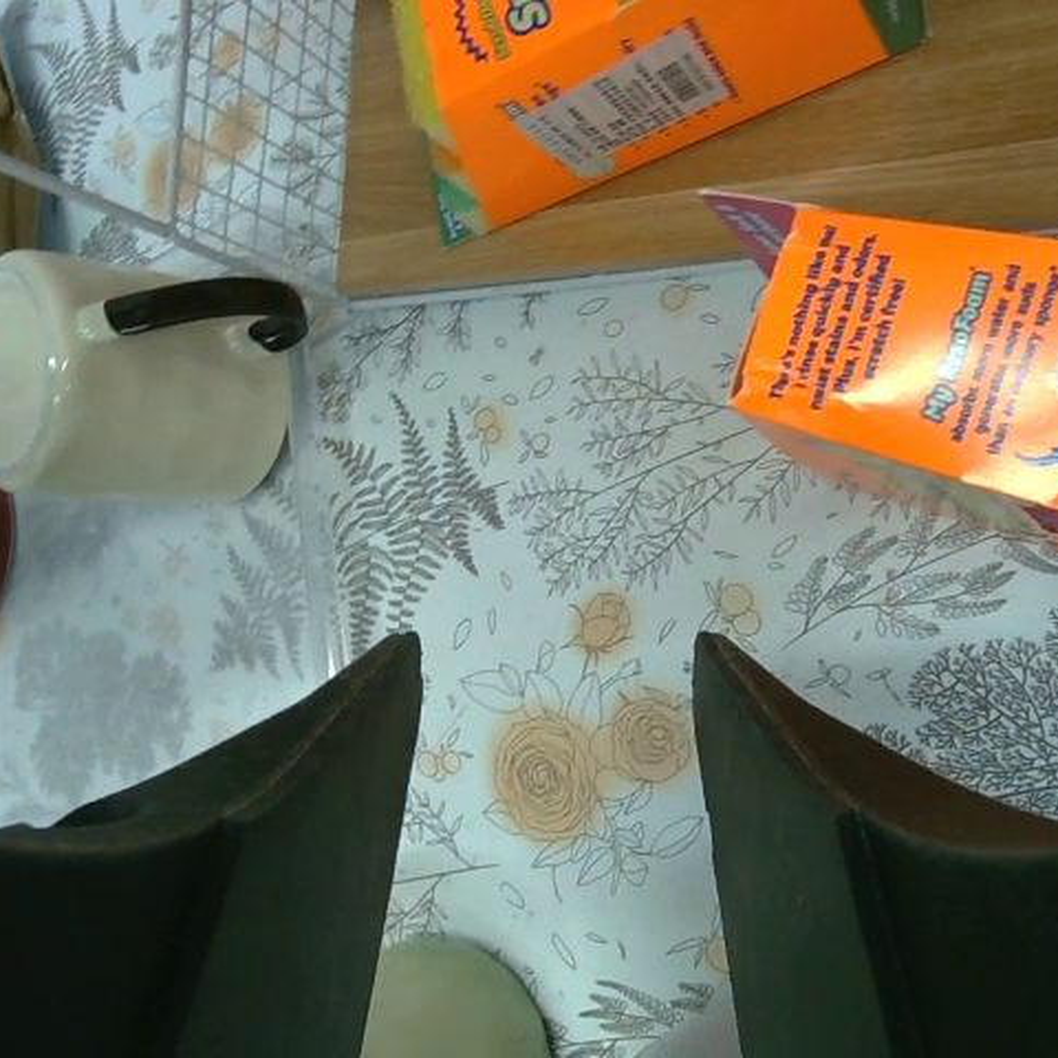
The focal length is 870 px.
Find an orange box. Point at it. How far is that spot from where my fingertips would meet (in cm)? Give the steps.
Where the fingertips would meet: pixel (554, 650), depth ≈ 14.9 cm
Orange box: pixel (1026, 375), depth ≈ 13.4 cm
Forward = object depth − fingertip depth = 13.4 − 14.9 = -1.5 cm
Right of the fingertips ≈ 7.3 cm
Down from the fingertips ≈ -4.4 cm
Distance = √(forward² + right² + down²) = √((-1.5)² + 7.3² + (-4.4)²) = 8.7 cm
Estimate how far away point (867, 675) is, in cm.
24.3
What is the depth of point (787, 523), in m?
0.25
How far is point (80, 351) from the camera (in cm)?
26.9
